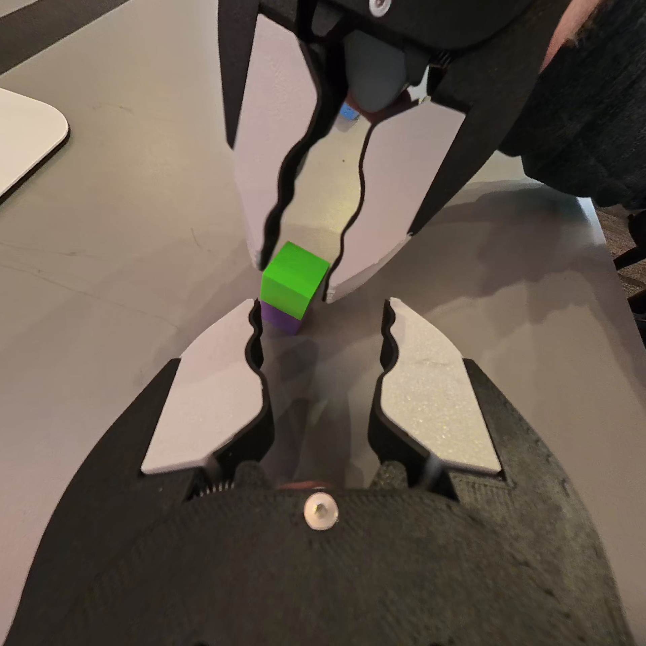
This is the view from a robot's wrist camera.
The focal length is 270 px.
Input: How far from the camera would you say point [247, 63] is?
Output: 0.09 meters
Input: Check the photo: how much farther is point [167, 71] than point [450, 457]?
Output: 0.19 meters
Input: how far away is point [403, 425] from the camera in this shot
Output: 0.07 meters
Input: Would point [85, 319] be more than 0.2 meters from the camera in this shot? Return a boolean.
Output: false
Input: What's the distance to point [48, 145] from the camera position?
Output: 0.18 meters
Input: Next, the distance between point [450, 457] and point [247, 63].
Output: 0.13 meters
